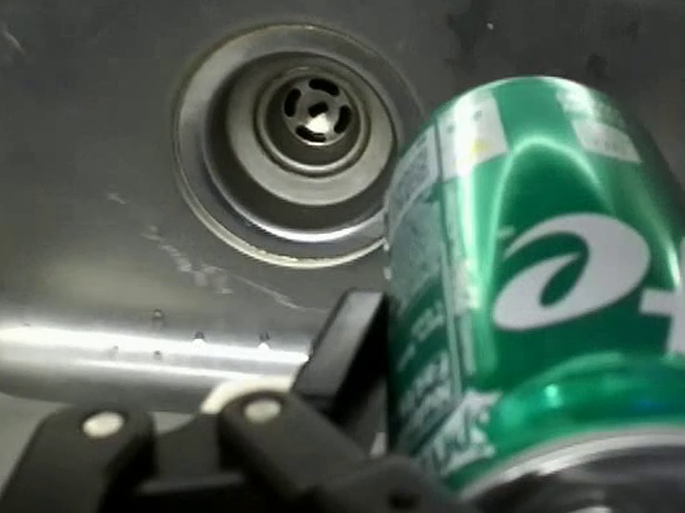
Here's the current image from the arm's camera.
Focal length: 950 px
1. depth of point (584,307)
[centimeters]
12 cm
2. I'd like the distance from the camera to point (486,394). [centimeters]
12 cm
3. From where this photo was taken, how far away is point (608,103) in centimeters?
17 cm
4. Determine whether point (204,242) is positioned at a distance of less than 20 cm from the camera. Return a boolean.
False
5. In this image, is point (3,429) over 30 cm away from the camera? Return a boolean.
True
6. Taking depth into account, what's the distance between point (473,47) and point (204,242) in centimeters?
16 cm
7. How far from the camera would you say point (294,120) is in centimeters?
44 cm
